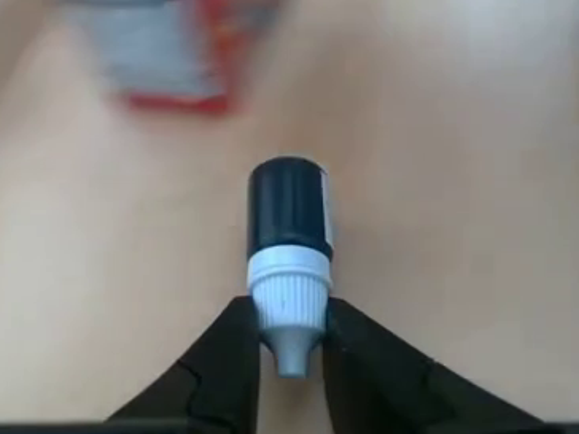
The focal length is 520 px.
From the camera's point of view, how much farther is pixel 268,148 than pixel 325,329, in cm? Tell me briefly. Looks like 5.8cm.
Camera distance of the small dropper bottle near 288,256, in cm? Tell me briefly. Depth: 10.1cm.
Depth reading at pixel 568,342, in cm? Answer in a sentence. It's roughly 11.5cm from the lens.
